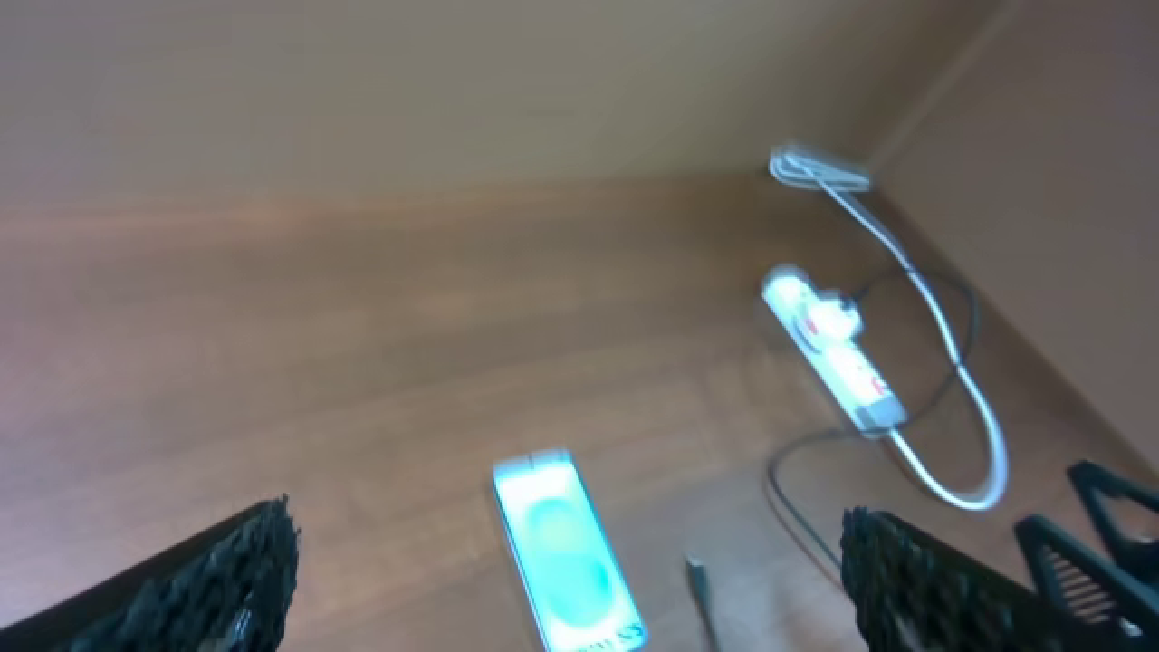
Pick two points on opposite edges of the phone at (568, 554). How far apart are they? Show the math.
Physical size ≈ 7.0 cm
Edges: (520, 572), (607, 541)
Size in the image = sqrt((607 - 520)^2 + (572 - 541)^2) = 92 px
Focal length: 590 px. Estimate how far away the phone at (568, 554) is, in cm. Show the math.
Distance = focal length * physical size / size in the image = 590 * 7.0 / 92 = 44.9 cm
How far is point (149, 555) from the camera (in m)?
0.35
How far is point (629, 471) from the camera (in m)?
0.49
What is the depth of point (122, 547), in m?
0.35
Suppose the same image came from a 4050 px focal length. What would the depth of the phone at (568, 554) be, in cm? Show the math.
Distance = focal length * physical size / size in the image = 4050 * 7.0 / 92 = 308.2 cm
